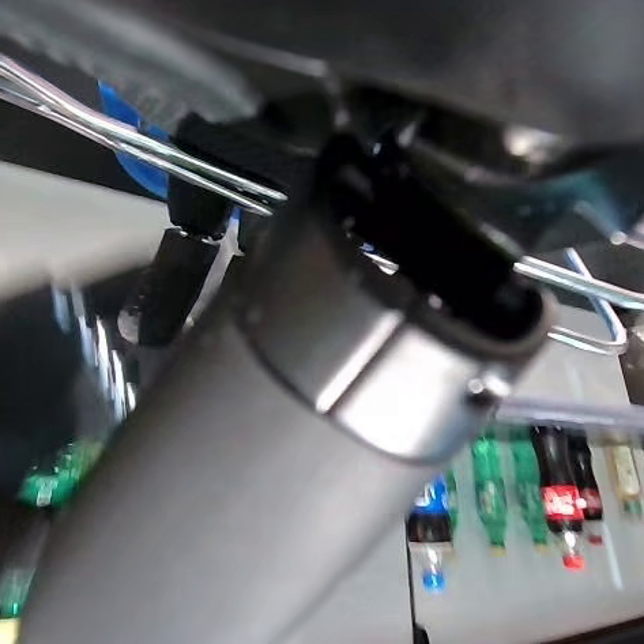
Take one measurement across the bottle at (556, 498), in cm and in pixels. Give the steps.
Real span ≈ 5.4 cm
Endpoints: (543, 501), (577, 494)
Span in the image = √((577 − 543)² + (501 − 494)²) = 35 px
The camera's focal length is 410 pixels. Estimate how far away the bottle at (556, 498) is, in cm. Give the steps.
Distance from the camera = focal length × real span ÷ span in the image = 410 × 5.4 ÷ 35 = 63.3 cm
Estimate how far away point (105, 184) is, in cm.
66.8
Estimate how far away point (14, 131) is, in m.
0.57
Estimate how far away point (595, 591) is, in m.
0.87
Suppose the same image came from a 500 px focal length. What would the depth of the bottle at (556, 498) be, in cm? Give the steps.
Distance from the camera = focal length × real span ÷ span in the image = 500 × 5.4 ÷ 35 = 77.1 cm
